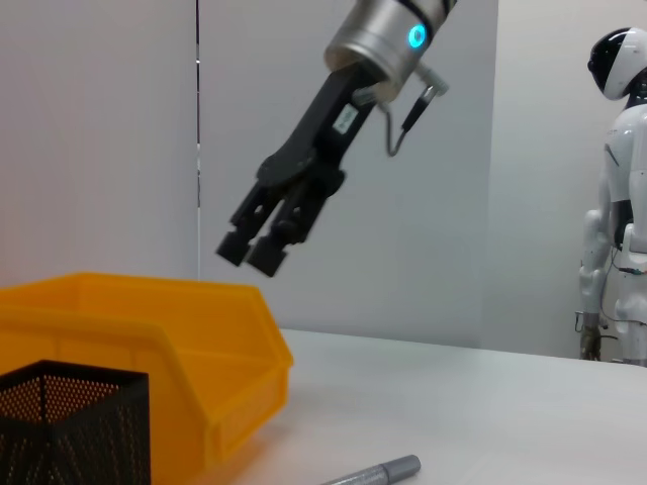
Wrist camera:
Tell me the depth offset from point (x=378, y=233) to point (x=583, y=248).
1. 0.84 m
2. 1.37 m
2.

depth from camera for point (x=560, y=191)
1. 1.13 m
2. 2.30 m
2.

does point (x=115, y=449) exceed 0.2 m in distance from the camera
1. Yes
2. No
1.

